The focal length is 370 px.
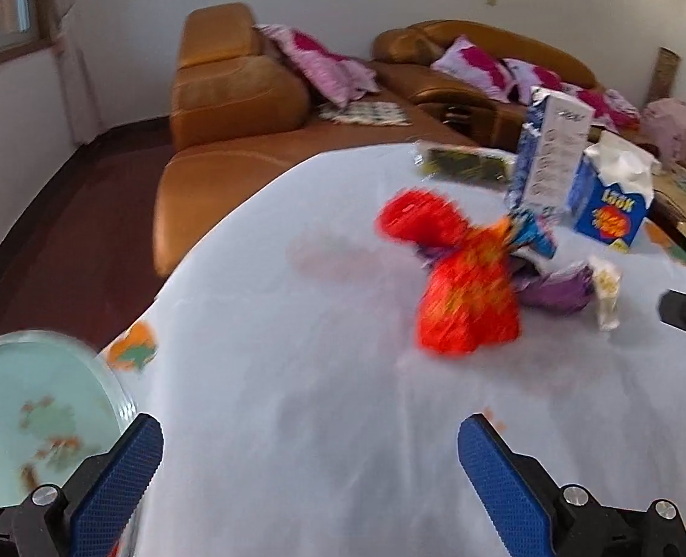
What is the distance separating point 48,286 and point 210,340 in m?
1.396

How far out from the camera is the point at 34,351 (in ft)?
0.631

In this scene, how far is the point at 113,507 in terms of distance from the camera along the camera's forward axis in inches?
2.50

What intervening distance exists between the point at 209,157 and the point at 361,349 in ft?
2.886

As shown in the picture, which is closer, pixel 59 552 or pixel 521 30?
pixel 59 552

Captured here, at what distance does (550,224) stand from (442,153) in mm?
135

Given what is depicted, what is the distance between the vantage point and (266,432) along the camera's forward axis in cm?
15.3

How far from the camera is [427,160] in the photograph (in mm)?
373

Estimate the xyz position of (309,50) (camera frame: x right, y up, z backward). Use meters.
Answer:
(-0.108, 0.880, -1.246)

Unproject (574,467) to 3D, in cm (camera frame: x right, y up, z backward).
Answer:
(12.5, -9.5, -15.1)

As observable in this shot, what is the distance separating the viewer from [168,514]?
12.0 centimetres

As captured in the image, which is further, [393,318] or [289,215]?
[289,215]

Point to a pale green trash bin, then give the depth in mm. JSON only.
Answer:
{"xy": [6, 438], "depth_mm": 199}

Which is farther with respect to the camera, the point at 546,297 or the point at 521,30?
the point at 521,30

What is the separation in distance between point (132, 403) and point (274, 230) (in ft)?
0.518

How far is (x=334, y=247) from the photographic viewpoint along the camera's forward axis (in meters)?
0.265

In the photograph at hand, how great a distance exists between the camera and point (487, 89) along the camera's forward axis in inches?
74.68

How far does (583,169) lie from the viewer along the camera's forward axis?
1.112 feet
